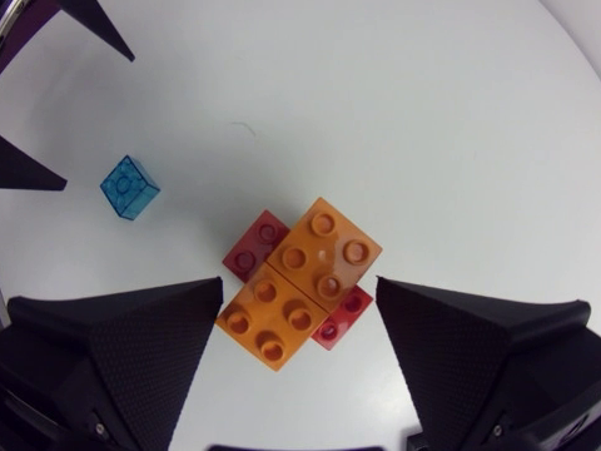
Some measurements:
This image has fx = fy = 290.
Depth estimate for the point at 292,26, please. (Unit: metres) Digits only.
0.201
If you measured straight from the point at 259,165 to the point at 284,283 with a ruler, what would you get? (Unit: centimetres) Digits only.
10.6
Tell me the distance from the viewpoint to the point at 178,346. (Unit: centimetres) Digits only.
7.9
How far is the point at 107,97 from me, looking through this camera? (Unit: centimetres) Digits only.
19.0
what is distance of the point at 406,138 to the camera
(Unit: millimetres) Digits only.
191
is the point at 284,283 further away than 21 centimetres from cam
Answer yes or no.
No.
